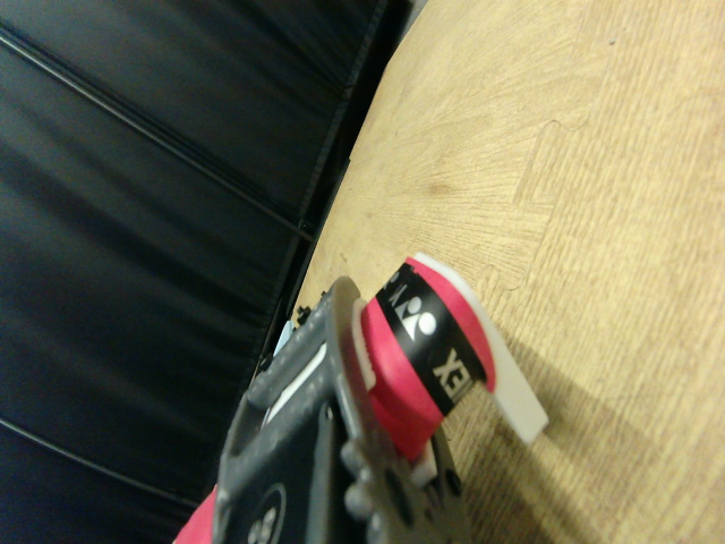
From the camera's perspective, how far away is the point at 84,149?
56.0 cm

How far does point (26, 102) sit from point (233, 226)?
0.392 metres

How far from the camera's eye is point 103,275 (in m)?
0.580

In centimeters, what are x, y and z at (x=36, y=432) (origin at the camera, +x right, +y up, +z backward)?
(-51.3, -31.0, -53.7)

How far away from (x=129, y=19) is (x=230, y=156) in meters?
0.269

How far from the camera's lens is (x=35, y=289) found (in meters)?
0.563

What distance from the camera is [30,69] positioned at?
1.732ft

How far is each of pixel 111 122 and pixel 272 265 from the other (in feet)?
1.186

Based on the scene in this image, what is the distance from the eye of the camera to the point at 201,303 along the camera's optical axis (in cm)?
60.7

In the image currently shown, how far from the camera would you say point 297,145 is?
1.996 ft

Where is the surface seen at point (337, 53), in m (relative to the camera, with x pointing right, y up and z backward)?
(-0.015, 0.338, -0.590)

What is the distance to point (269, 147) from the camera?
601 millimetres

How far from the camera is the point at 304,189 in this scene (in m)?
0.621

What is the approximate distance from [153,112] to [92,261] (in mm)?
276

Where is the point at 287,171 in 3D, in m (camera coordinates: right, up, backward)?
(-0.107, 0.134, -0.612)

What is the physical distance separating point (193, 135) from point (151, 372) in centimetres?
42.2

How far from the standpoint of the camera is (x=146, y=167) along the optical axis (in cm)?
57.6

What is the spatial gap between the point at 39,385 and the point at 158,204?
365 millimetres
